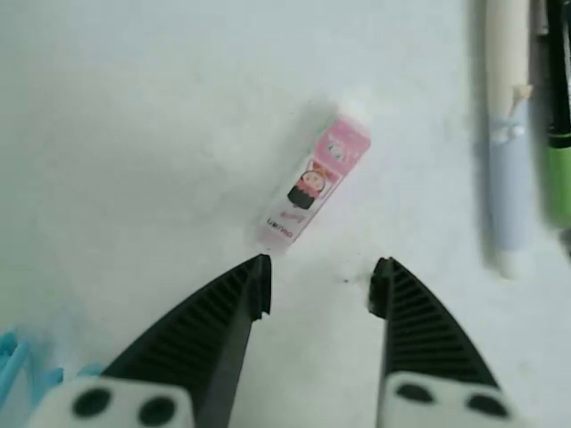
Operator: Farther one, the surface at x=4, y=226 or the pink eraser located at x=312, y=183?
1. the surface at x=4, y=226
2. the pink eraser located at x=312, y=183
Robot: 1.
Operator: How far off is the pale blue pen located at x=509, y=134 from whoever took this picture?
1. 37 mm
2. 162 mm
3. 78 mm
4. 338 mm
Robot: 2.
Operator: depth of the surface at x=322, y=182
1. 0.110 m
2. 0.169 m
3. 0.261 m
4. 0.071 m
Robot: 2.
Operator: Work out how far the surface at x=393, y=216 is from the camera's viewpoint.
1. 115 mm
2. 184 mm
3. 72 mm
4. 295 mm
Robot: 2.
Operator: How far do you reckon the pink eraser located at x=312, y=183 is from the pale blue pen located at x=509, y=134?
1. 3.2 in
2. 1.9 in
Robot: 1.
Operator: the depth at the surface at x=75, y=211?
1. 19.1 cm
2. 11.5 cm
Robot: 1.
